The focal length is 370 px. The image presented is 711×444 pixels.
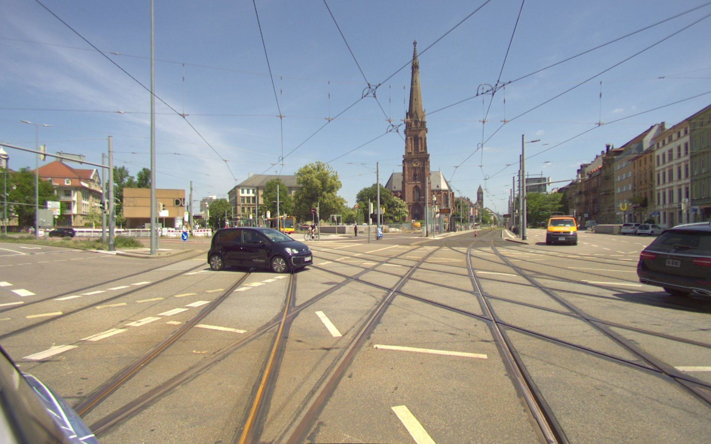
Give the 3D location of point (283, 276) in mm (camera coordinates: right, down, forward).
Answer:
(-1900, 1536, 10496)

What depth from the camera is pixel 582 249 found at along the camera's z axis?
1978 centimetres

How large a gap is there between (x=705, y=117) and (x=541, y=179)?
112ft

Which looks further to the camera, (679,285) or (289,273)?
(289,273)

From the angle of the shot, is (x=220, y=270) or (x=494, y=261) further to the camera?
(x=494, y=261)

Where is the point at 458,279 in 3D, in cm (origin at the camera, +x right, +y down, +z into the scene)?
(276, 147, 943)

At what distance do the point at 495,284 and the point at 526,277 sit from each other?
1.60 meters

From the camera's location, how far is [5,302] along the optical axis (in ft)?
23.7

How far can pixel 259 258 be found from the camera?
1184cm

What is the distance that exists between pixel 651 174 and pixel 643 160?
187 inches

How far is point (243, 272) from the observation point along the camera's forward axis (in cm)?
1170

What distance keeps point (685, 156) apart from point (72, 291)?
252 feet

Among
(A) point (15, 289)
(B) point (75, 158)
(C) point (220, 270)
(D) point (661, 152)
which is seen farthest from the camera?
(D) point (661, 152)

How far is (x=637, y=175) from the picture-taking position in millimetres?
77157

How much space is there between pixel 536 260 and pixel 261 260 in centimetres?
1029

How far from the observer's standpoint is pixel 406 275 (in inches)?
417

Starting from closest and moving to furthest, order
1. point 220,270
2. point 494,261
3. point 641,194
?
1. point 220,270
2. point 494,261
3. point 641,194

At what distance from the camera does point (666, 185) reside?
63.9 m

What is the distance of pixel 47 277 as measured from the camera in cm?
1136

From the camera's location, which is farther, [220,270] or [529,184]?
[529,184]

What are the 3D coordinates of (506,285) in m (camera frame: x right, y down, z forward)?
(3.60, 1.45, 8.53)

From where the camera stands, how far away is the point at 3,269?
1475 centimetres

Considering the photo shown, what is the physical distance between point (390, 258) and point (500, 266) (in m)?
4.86
